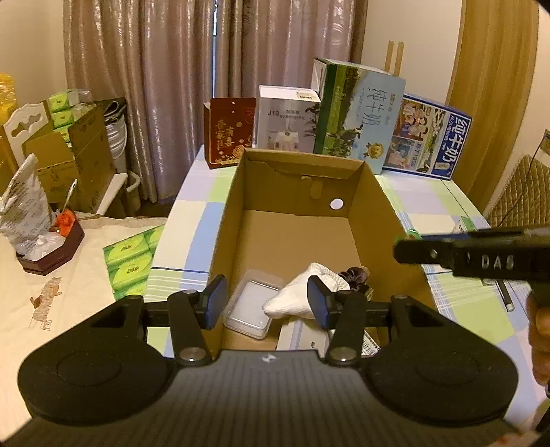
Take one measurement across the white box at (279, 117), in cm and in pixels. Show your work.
Physical span ≈ 13.1 cm
Edges: (256, 116), (315, 121)
Apparent span = √((315 - 256)² + (121 - 116)²) = 59 px
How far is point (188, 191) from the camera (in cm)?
52.8
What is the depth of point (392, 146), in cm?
63.1
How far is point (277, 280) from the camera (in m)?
0.370
